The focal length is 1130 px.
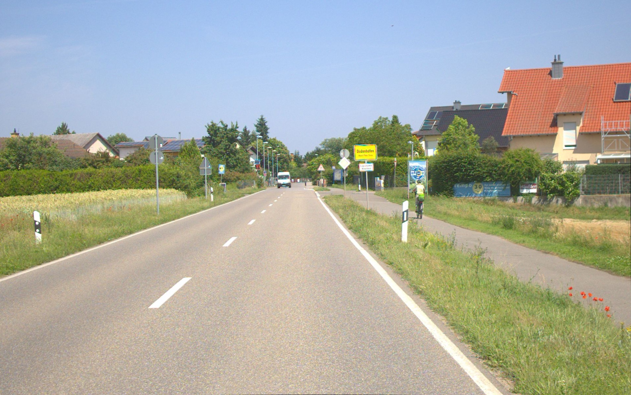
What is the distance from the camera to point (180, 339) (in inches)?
416

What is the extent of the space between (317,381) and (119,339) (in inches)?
113

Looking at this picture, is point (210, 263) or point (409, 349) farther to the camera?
point (210, 263)

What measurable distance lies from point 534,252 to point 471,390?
20.2 metres

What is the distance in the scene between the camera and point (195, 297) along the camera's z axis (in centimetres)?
1415

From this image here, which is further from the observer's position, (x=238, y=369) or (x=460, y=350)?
(x=460, y=350)

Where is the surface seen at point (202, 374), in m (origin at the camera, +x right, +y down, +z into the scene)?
(-0.84, 1.36, 8.56)

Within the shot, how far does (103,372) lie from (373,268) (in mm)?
10301

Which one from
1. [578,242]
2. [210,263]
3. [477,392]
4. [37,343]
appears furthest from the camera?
[578,242]

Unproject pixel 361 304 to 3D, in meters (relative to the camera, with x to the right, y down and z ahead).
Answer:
(0.58, 1.31, 13.42)

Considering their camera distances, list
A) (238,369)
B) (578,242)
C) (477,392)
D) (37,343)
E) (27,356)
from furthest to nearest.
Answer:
(578,242) → (37,343) → (27,356) → (238,369) → (477,392)

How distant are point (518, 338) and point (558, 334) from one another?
38cm

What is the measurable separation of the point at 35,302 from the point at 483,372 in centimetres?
731

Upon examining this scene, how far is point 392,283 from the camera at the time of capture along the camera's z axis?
16.0 metres

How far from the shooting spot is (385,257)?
829 inches

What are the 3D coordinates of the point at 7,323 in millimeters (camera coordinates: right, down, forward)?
(-3298, 1387, 12138)

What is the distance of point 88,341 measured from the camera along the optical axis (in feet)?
34.4

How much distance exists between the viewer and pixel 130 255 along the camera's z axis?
22.5 meters

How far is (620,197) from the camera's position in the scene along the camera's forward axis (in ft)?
236

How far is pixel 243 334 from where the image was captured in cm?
1084

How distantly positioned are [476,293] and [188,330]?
158 inches

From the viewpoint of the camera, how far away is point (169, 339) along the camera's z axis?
10.6m

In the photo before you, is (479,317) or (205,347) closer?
(205,347)
